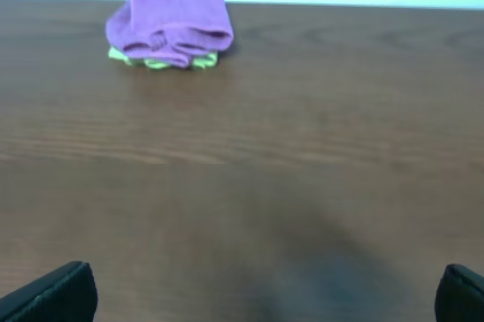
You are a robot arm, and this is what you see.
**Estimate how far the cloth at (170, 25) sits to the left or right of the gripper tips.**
Left 11.2cm.

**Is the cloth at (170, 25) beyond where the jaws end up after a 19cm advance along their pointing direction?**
Yes.

